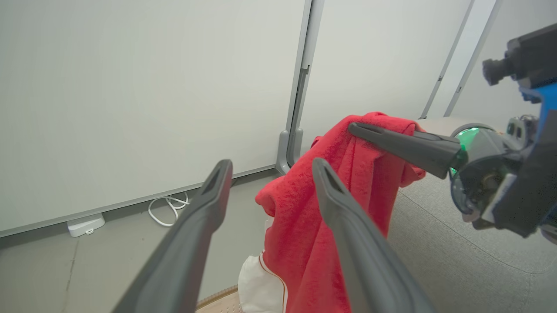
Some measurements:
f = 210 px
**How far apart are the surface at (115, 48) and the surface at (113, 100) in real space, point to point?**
127 mm or so.

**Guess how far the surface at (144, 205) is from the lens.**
That's 763 mm.

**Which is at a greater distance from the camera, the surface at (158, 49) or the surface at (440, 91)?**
the surface at (440, 91)

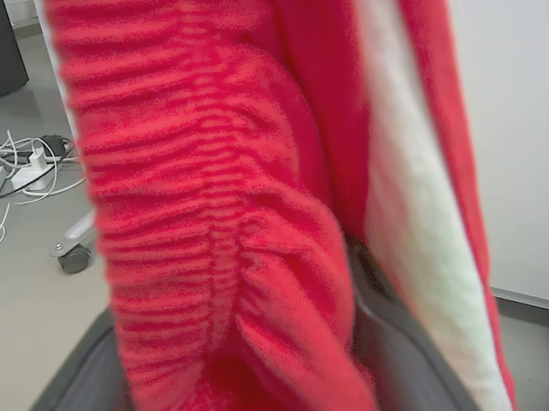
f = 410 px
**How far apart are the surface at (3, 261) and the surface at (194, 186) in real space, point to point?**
1025 mm or so.

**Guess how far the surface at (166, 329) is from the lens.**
That's 69 mm.

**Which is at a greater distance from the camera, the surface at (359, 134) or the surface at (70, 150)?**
the surface at (70, 150)

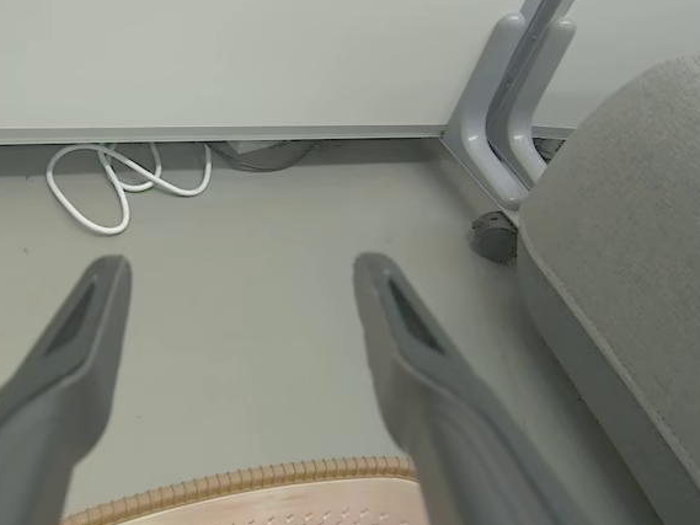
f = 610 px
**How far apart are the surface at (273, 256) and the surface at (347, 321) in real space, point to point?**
114 mm or so.

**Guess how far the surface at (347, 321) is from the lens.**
That's 650 mm.

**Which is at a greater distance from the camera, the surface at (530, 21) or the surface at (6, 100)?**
the surface at (530, 21)

